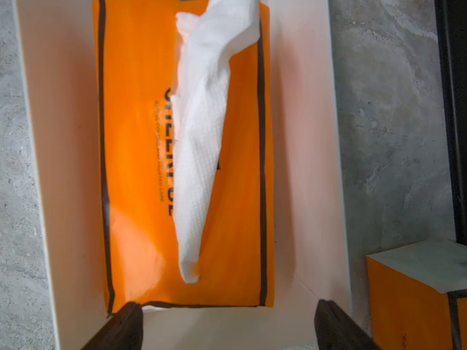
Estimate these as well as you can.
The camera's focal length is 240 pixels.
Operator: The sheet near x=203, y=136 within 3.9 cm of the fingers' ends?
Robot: no
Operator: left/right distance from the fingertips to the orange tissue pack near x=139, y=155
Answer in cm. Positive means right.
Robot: -4.6
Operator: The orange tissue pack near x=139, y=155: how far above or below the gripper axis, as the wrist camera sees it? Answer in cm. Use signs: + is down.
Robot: -4.4
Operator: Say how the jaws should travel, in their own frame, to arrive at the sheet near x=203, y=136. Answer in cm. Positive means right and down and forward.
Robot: -1.1, -5.6, 4.1
